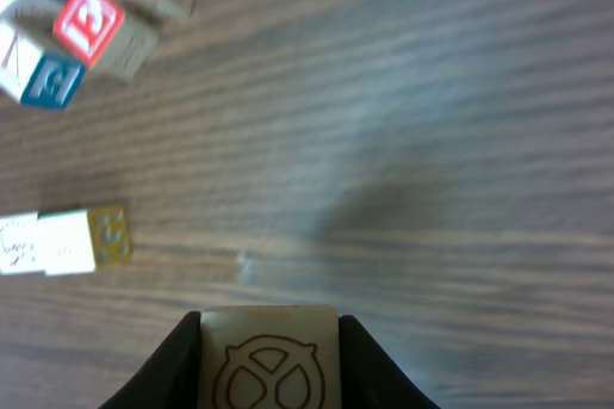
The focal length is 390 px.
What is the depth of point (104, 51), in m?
0.178
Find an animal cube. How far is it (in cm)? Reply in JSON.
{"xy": [28, 64], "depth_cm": 18.8}
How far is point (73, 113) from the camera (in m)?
0.219
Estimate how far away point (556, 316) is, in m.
0.166
